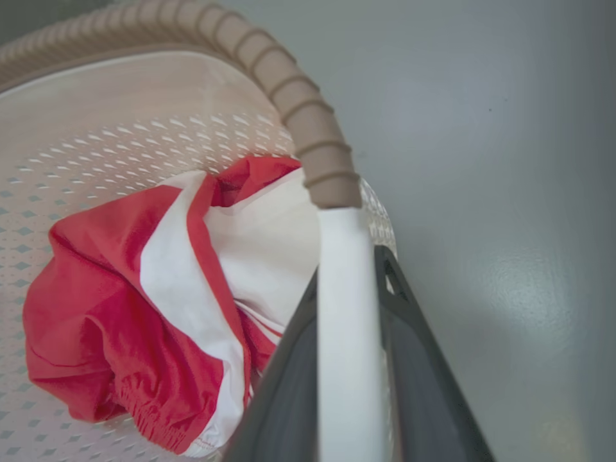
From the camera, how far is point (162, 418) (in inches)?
7.23

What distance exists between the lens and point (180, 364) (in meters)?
0.20

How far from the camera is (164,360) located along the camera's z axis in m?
0.20

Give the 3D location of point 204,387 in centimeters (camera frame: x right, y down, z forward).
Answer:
(-6.0, 9.2, 18.9)

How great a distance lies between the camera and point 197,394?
0.19 metres

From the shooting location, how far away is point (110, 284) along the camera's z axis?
0.652 ft

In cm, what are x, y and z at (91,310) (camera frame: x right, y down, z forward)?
(-12.6, 4.6, 19.3)

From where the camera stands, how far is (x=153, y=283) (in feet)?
0.57

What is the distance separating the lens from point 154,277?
0.17 m

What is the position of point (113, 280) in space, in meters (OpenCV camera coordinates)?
(-0.117, 0.030, 0.199)

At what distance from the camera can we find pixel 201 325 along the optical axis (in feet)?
0.58

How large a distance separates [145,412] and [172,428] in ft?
0.06

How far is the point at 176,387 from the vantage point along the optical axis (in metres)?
0.19
